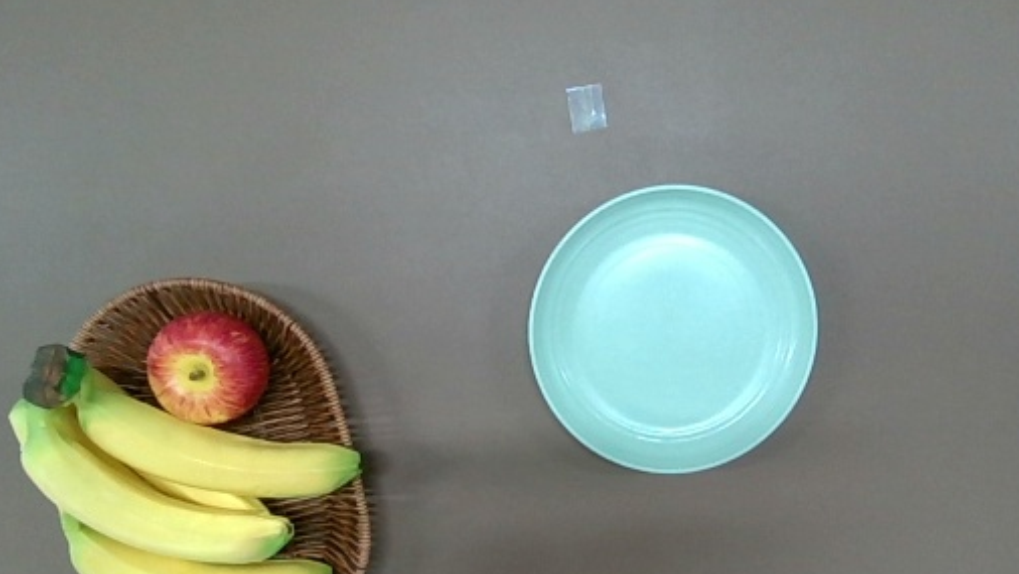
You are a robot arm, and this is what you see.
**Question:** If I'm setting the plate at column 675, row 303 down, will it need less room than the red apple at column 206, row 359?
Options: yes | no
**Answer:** no

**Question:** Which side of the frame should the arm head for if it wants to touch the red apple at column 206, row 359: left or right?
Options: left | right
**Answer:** left

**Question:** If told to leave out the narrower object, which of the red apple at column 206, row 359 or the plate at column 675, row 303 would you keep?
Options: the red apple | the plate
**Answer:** the plate

